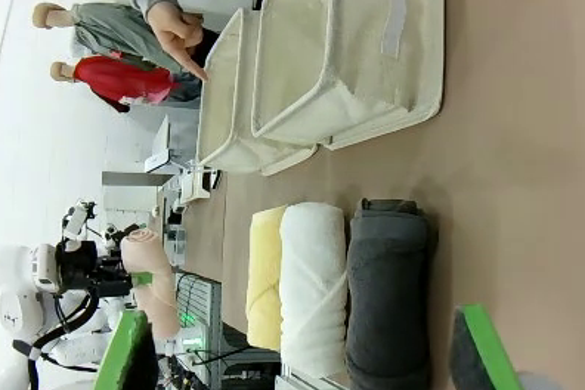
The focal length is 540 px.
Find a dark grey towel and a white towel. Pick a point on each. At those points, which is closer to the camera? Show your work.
Dark grey towel: at (389, 349), depth ≈ 46.9 cm
White towel: at (313, 282), depth ≈ 64.0 cm
Depths: 46.9 < 64.0
Closer to the camera: dark grey towel
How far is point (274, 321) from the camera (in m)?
0.793
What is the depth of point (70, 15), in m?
2.612
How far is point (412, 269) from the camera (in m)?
0.491
